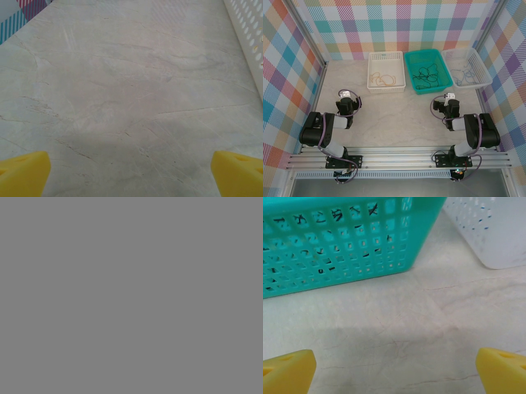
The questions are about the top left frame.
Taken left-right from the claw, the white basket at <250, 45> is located 15.6cm to the right.
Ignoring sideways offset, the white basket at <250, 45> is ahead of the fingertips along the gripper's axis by 14.8cm.
